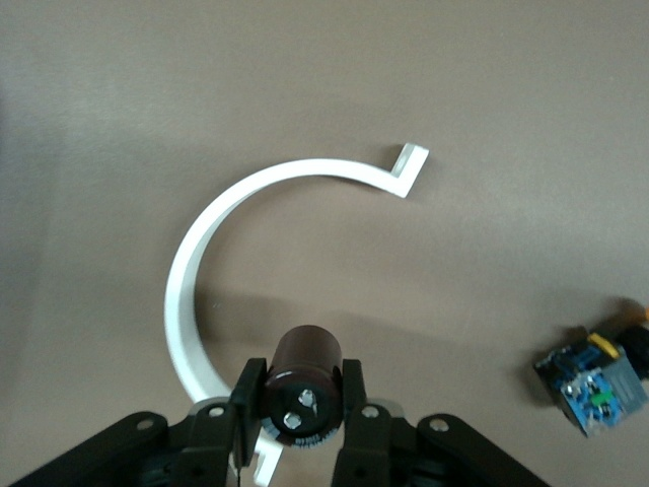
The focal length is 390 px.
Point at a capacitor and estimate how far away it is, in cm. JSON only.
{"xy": [300, 408], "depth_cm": 14.0}
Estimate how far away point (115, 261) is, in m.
0.210
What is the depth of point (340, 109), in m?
0.201
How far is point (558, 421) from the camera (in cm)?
23.0
